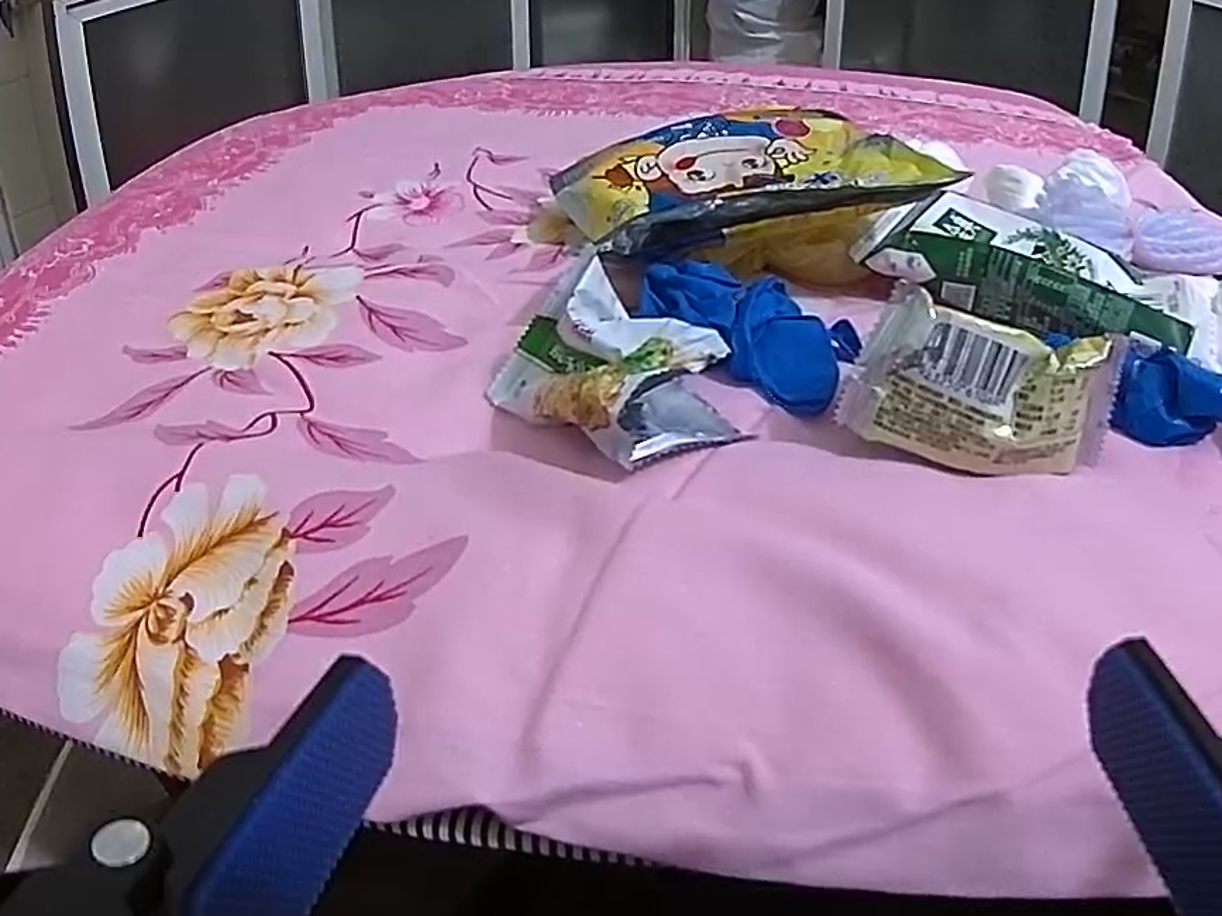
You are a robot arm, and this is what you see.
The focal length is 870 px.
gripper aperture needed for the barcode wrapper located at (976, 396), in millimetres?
about 46 millimetres
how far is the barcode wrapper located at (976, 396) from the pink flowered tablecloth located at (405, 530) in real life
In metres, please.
about 0.165 metres
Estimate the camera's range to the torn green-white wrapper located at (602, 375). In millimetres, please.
about 243 millimetres
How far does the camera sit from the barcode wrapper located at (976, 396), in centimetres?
about 24.5 centimetres
